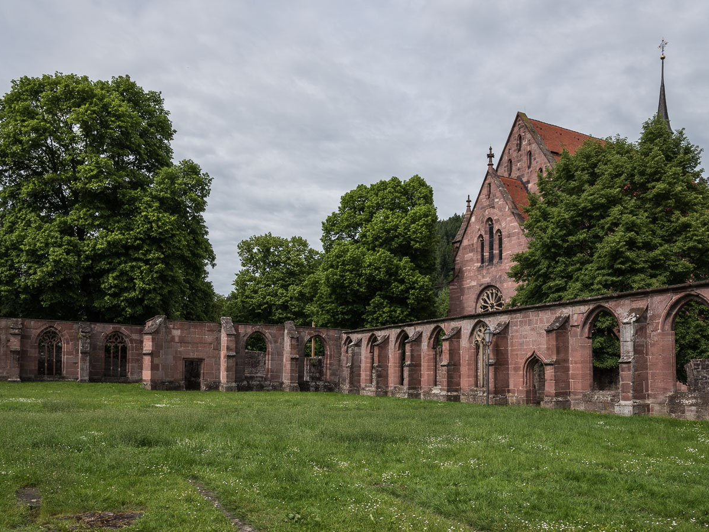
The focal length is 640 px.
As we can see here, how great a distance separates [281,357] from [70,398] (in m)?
15.4

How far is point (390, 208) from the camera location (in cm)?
4140

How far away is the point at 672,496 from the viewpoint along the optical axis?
7346mm

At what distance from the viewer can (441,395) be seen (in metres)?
26.7

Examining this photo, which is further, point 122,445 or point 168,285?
point 168,285

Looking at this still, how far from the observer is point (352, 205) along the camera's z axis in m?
42.8

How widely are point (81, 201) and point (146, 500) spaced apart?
95.8 ft

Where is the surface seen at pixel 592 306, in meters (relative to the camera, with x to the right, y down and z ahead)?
(7.62, 1.29, 20.42)

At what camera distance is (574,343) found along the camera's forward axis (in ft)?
68.8

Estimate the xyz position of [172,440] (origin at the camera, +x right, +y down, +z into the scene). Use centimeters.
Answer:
(-319, 305, 1121)

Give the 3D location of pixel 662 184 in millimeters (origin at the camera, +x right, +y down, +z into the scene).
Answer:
(11835, -3125, 24581)

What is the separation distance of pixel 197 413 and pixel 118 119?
73.6ft

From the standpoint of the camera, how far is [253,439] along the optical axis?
11421 millimetres

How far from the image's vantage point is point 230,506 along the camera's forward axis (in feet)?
23.2

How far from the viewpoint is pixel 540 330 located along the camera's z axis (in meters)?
22.5

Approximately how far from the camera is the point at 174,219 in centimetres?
3379

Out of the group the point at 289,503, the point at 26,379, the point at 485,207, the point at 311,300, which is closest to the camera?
the point at 289,503

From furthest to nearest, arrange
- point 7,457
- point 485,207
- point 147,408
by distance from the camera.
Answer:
point 485,207 → point 147,408 → point 7,457

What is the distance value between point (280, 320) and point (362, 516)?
146 ft

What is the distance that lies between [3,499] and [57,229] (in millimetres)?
27352

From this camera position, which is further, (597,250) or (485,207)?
(485,207)

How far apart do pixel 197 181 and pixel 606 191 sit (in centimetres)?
2252

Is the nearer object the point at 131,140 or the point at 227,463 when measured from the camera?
the point at 227,463
